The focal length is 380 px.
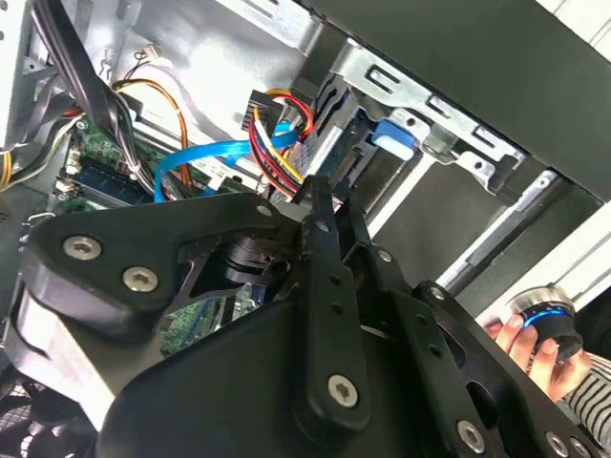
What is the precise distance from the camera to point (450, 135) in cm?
15.9

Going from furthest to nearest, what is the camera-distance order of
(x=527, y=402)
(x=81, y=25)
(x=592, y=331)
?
1. (x=592, y=331)
2. (x=81, y=25)
3. (x=527, y=402)

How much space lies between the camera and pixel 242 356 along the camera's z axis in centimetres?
6.9

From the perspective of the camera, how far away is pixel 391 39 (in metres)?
0.118

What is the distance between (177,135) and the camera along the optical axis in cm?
30.7

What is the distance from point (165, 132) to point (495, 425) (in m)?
0.295

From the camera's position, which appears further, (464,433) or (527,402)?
(527,402)

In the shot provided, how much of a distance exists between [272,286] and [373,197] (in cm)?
7.9

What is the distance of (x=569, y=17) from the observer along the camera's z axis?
0.889 ft

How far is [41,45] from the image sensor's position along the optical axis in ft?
0.877

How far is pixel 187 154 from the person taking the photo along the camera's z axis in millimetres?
200

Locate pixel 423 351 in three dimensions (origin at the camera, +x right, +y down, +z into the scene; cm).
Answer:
(2.6, 2.7, 8.2)

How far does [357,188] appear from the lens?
0.557 ft

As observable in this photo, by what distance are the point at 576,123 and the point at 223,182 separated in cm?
25.0

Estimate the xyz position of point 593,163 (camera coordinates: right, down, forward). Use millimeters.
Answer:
(109, -24, 140)

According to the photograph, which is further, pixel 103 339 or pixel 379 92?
pixel 379 92

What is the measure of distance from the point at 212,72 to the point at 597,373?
2.538 feet

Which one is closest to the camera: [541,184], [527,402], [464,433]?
[464,433]

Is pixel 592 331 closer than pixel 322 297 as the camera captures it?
No

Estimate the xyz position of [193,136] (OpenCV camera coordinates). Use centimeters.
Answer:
(-9.2, -7.5, 31.5)

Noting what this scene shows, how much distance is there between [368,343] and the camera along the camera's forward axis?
0.087m

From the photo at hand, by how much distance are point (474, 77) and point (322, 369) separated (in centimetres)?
10.9

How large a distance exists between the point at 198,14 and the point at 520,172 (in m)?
0.237
